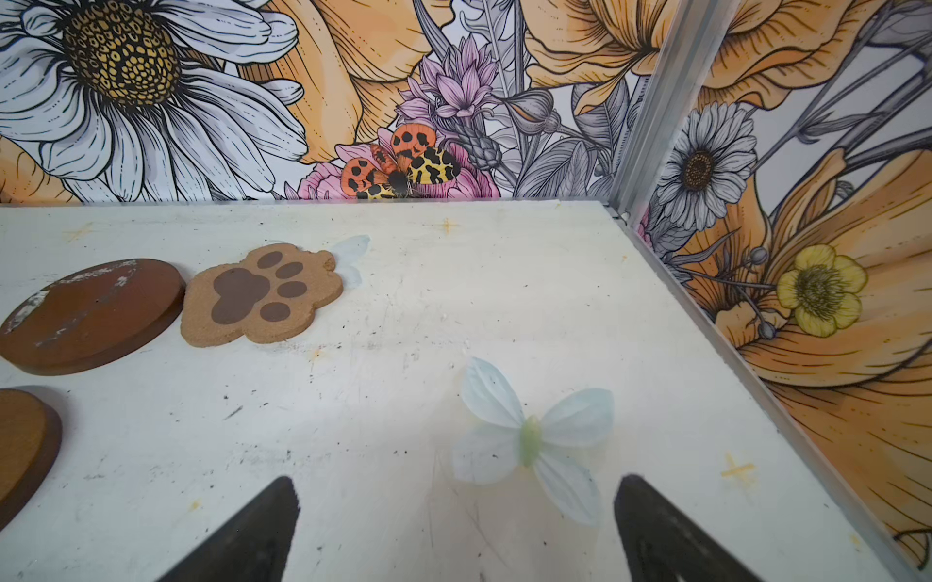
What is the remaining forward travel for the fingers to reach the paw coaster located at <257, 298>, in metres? 0.186 m along the approach axis.
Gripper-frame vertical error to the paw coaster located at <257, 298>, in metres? Move 0.028 m down.
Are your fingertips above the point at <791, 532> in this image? Yes.
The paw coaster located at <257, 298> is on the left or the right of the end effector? The answer is left.
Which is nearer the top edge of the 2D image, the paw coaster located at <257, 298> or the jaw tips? The paw coaster located at <257, 298> is nearer the top of the 2D image than the jaw tips.
